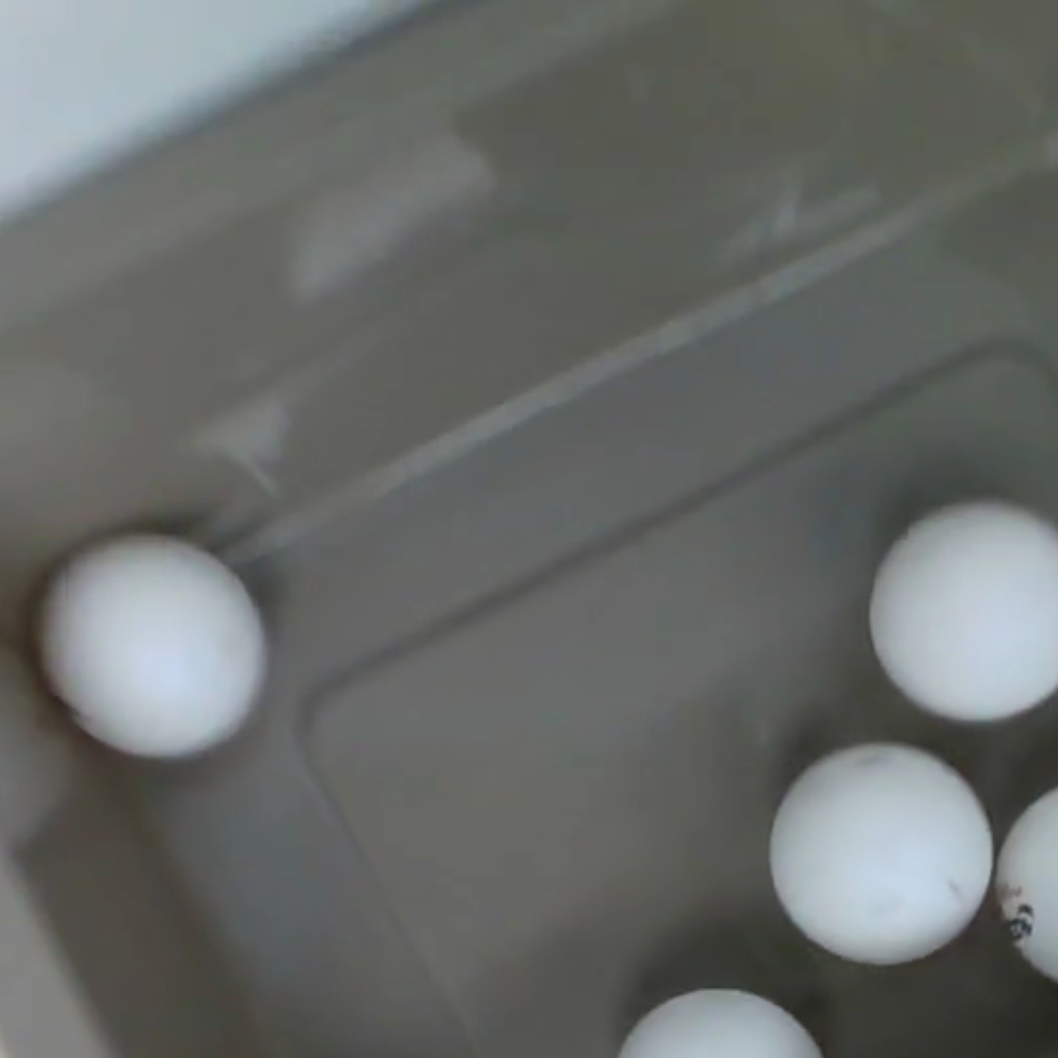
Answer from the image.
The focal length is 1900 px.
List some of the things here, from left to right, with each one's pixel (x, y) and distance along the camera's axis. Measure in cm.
white ping pong ball: [152, 643], 33.5 cm
white ping pong ball: [882, 854], 33.5 cm

